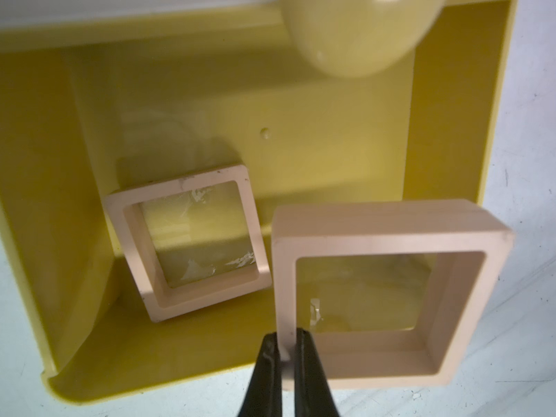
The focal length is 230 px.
Prompt: the camera and the point at x=486, y=361 more than 40 cm apart?
Response: no

Prompt: Which has the larger depth value, the point at x=492, y=323 or the point at x=140, y=353?
Response: The point at x=492, y=323 lies farther out.

Prompt: distance from camera to the point at x=249, y=389? Give it in cm.
Response: Approximately 6.6 cm.

Prompt: Work out how far the point at x=6, y=367 is from the camera's viewpoint. Give it in cm.
Response: I'd say 14.4 cm.

Prompt: From where the camera sits, does the point at x=403, y=393 lie nearer than the point at x=129, y=255?
Response: no

